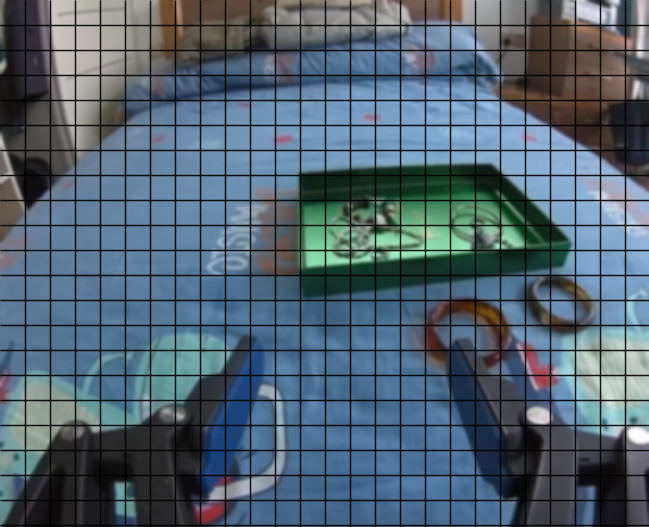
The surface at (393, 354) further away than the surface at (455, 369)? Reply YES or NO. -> YES.
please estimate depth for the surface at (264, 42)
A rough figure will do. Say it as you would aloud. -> One thousand two hundred seven millimetres.
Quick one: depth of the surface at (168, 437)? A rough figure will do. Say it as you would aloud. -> Sixty-seven millimetres.
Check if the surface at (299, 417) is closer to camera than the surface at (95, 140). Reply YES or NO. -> YES.
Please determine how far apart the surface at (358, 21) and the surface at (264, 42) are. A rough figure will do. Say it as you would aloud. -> Three hundred seventy-three millimetres.
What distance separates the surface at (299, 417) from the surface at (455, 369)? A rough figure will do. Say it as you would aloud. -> One hundred ninety-one millimetres.
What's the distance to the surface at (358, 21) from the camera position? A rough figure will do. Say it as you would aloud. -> One thousand one hundred sixty-six millimetres.
